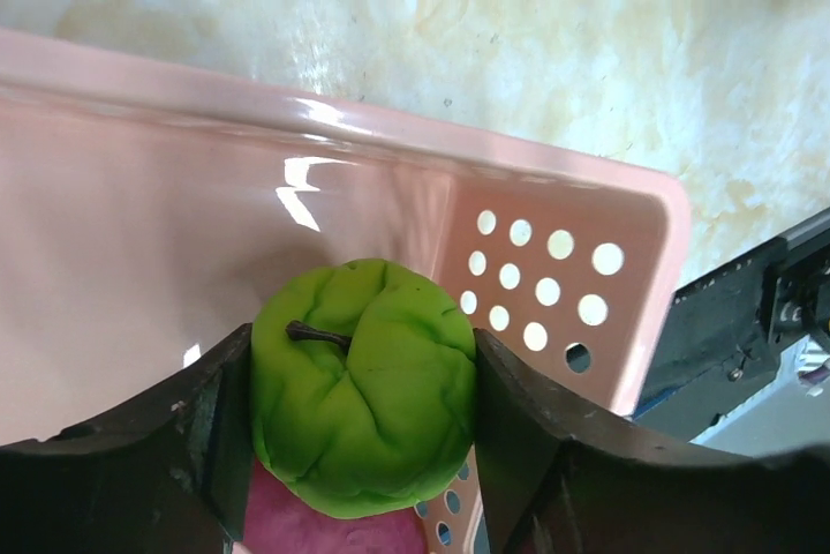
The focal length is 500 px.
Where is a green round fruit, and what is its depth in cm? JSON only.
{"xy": [361, 403], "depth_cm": 10.8}
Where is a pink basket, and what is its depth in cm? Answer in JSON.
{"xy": [110, 191], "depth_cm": 13.6}
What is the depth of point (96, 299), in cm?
14.3
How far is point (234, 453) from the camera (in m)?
0.113
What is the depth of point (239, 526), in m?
0.117
